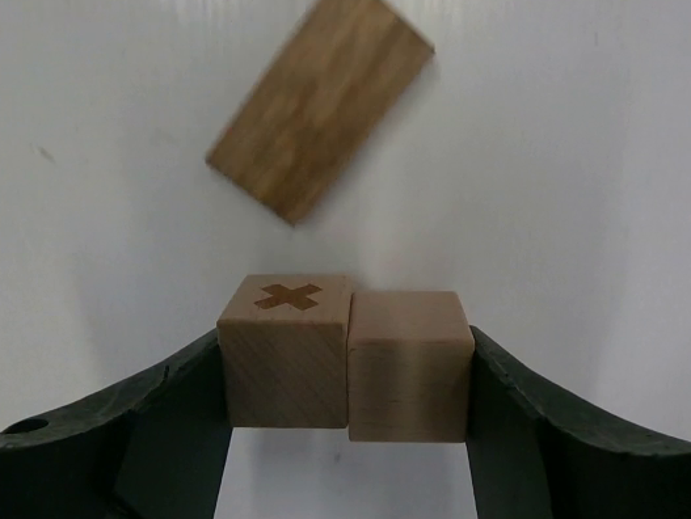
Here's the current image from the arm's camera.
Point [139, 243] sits 159 millimetres from the camera.
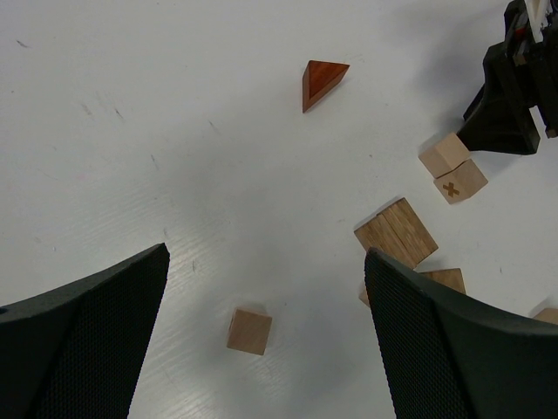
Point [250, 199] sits 320 millimetres from the camera.
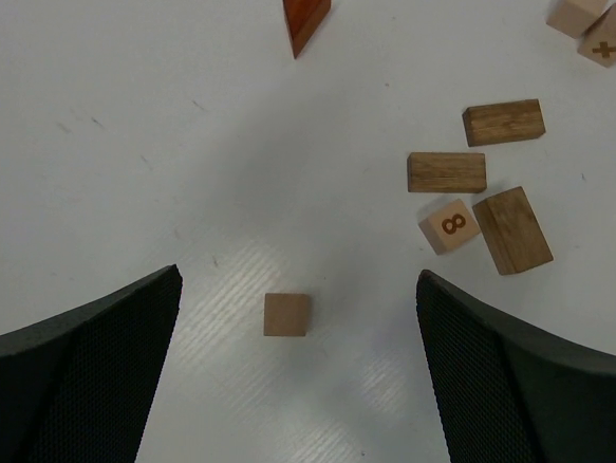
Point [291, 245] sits 331 millimetres from the camera.
